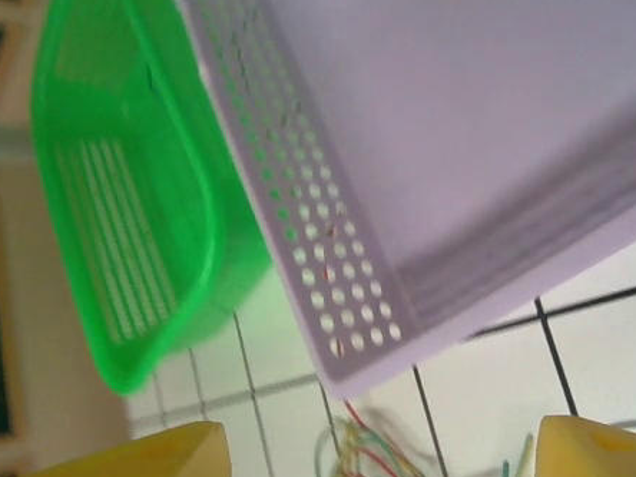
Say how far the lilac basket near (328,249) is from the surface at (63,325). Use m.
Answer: 0.583 m
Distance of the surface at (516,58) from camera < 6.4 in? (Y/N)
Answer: N
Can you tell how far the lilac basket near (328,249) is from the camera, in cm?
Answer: 35.0 cm
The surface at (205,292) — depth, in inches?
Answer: 14.9 in
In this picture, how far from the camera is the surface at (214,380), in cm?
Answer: 56.3 cm
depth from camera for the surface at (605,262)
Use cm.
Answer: 26.3 cm
